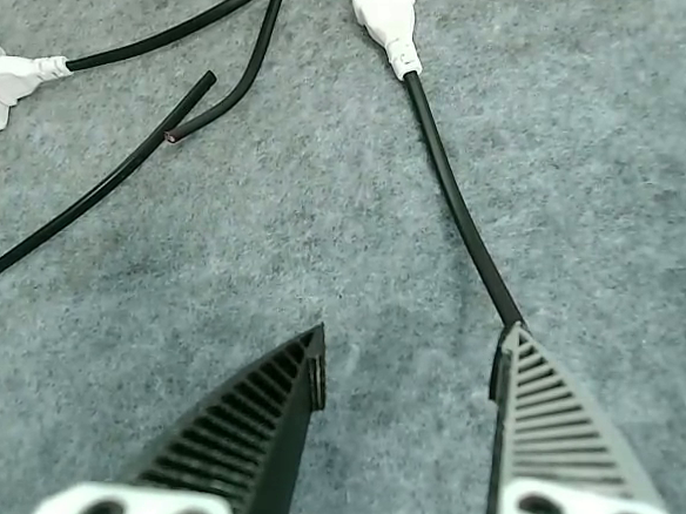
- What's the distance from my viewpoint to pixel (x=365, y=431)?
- The range from the camera to pixel (x=365, y=431) is 15.9 cm.
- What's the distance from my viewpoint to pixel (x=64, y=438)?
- The range from the camera to pixel (x=64, y=438) is 18.6 cm.
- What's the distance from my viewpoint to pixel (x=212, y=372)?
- The range from the camera to pixel (x=212, y=372) is 18.0 cm.
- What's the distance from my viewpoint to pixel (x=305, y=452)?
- The range from the camera to pixel (x=305, y=452) is 16.1 cm.
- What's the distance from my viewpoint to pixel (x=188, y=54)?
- The range from the camera to pixel (x=188, y=54) is 23.8 cm.
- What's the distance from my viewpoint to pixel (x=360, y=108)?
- The range from the camera to pixel (x=360, y=108) is 20.2 cm.
